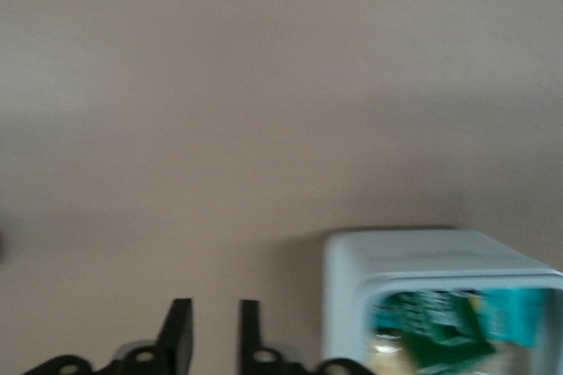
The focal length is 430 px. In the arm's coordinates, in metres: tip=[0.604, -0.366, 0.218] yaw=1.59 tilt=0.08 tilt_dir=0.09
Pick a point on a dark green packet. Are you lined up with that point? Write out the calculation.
Dark green packet: at (445, 342)
Spot straight below the gripper: (228, 209)
Offset right in the image ≈ 0.147 m
Offset up in the image ≈ -0.068 m
Image right, in the arm's axes = (cos(yaw), sin(yaw)) = (cos(1.59), sin(1.59)) = (-0.019, 1.000)
Image up, in the arm's axes = (-sin(yaw), cos(yaw)) = (-1.000, -0.019)
Move = offset right × image right + offset up × image up = 0.147 × (-0.019, 1.000) + (-0.068) × (-1.000, -0.019) = (0.065, 0.148) m
Target = tip + move = (0.604, -0.366) + (0.065, 0.148) = (0.669, -0.218) m
Distance to move = √(0.065² + 0.148²) = 0.162 m
Lined up (within 0.02 m)? 0.162 ≥ 0.02, so no
